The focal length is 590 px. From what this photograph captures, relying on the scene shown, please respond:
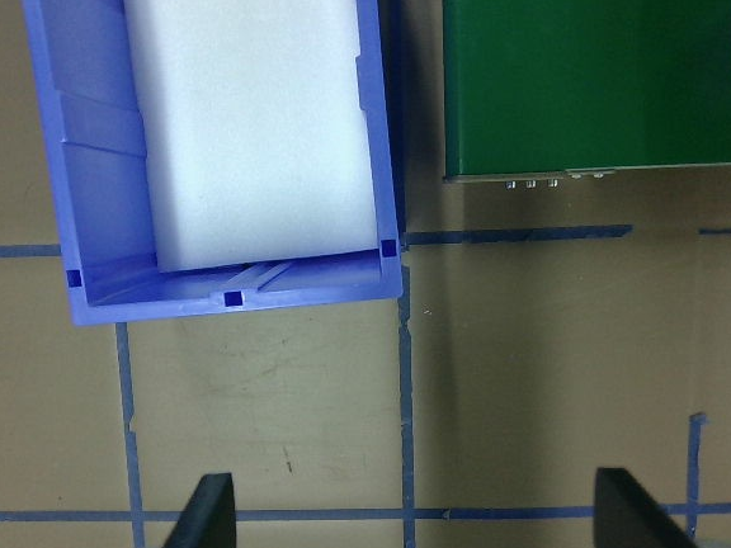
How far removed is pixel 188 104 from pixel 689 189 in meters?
0.392

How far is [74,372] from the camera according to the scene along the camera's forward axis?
1.670ft

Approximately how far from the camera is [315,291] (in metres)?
0.339

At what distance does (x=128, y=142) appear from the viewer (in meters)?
0.419

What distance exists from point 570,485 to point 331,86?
0.379 meters

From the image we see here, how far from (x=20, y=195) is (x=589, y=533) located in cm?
56.0

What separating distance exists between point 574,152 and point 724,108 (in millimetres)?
99

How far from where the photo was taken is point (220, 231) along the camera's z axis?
448 millimetres

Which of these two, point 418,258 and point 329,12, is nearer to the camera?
point 329,12

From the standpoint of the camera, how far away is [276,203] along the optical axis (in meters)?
0.443

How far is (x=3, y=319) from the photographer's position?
50.6 centimetres

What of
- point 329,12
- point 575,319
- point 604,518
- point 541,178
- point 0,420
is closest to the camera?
point 604,518

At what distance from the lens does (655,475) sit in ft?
1.614

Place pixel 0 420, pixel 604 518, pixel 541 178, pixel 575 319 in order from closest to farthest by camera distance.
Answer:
pixel 604 518 < pixel 541 178 < pixel 575 319 < pixel 0 420

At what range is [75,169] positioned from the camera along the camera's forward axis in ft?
1.165

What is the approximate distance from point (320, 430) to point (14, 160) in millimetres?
342

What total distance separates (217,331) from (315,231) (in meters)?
0.130

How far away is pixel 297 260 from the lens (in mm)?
462

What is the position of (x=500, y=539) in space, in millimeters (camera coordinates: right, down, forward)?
(117, 229, 507)

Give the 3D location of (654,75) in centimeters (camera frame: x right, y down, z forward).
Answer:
(18.7, -12.9, 37.9)

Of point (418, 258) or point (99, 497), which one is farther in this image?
point (99, 497)

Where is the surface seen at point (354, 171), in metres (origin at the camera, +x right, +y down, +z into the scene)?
(-0.008, -0.076, 0.437)
